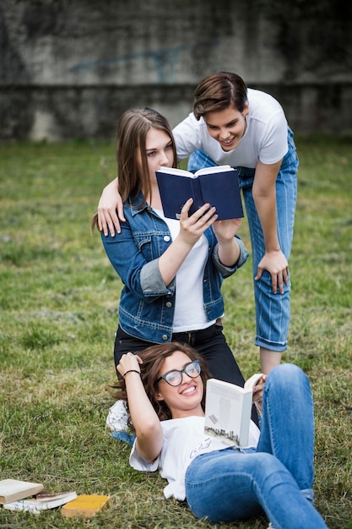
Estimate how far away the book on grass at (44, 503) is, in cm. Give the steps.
Edge pixels: (9, 510), (75, 491)
Physical size ≈ 25.6 cm
Size in pixels = √((75 - 9)² + (510 - 491)²) = 69 px
Focal length ≈ 1470 px
Distance = focal length × physical size / size in pixels = 1470 × 25.6 / 69 = 545.4 cm
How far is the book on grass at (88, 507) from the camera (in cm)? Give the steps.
Edge pixels: (62, 506), (104, 506)
Physical size ≈ 15.2 cm
Size in pixels = 104 - 62 = 42 px
Distance = focal length × physical size / size in pixels = 1470 × 15.2 / 42 = 532.0 cm
